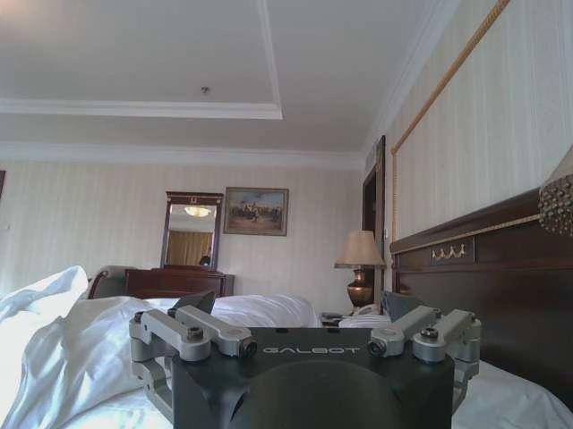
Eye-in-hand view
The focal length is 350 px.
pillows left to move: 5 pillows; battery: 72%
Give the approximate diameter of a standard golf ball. About 4.3 cm
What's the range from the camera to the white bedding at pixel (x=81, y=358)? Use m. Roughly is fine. 0.9
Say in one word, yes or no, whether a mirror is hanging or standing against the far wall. Yes
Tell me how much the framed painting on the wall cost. Can't tell from the photo.
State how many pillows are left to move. There are 5 pillows left to move.
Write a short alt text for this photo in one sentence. A robot gripper points across rumpled white bedding in a hotel-style room with striped wallpaper.
